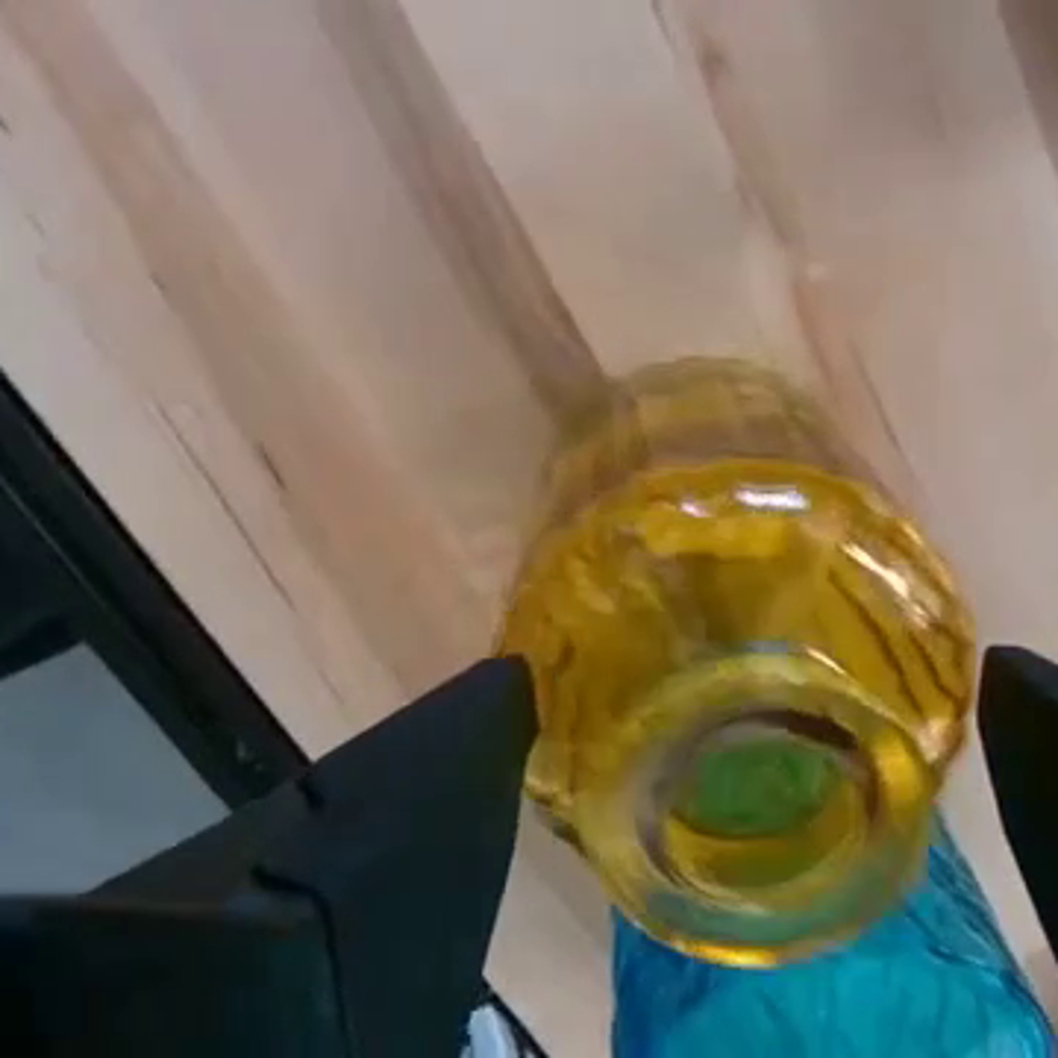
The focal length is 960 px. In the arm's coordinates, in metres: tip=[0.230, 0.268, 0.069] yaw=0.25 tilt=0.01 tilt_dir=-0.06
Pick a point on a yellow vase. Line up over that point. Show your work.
Yellow vase: pixel (742, 627)
Spot straight below the gripper: (756, 694)
Gap right in the picture ≈ -0.003 m
Gap up in the picture ≈ 0.013 m
Picture right, in the arm's axes = (cos(yaw), sin(yaw)) = (cos(0.25), sin(0.25)) = (0.969, 0.247)
Picture up, in the arm's axes = (-sin(yaw), cos(yaw)) = (-0.247, 0.969)
Move = gap right × picture right + gap up × picture up = -0.003 × (0.969, 0.247) + 0.013 × (-0.247, 0.969) = (-0.006, 0.012) m
Goal = tip + move = (0.230, 0.268) + (-0.006, 0.012) = (0.224, 0.280) m
Distance to move = √((-0.006)² + 0.012²) = 0.013 m
Lined up already (within 0.02 m)? 0.013 < 0.02, so yes
